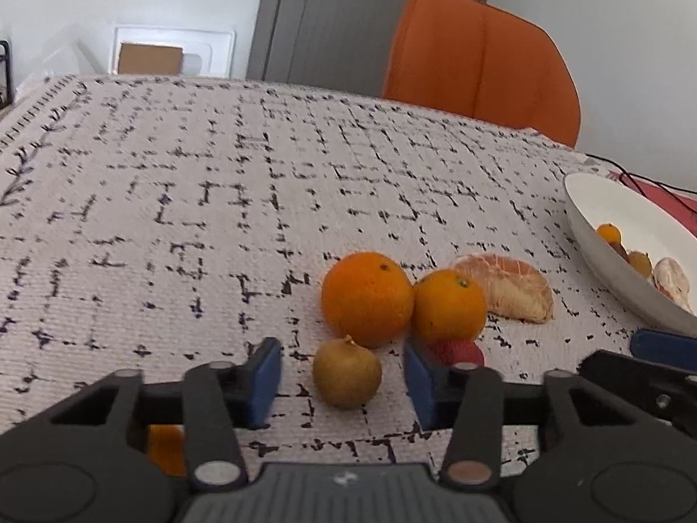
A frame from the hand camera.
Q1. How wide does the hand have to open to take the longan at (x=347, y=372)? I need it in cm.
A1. About 2.7 cm.

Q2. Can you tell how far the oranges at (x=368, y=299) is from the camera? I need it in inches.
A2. About 6.9 in.

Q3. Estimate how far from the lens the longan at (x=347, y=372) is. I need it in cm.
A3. About 15.4 cm.

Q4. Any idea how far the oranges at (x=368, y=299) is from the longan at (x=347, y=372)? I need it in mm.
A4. About 34 mm.

